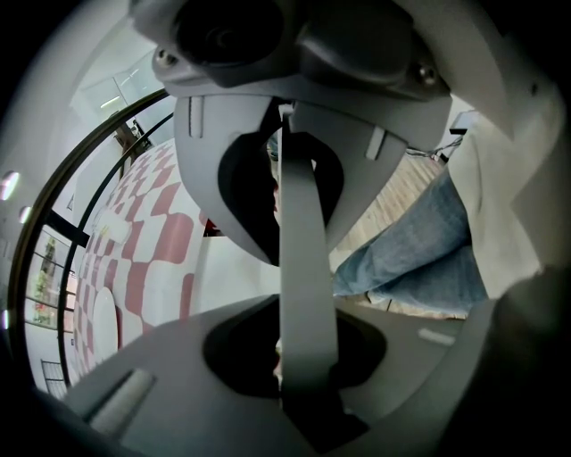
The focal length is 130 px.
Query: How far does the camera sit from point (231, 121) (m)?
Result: 0.046 meters
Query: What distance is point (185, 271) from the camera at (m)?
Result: 0.173 meters
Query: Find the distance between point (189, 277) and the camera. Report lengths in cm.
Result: 17.9 centimeters
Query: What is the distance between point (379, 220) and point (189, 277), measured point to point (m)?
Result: 1.187 meters
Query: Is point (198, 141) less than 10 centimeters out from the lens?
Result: Yes
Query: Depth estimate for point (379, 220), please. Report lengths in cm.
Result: 95.7 centimeters
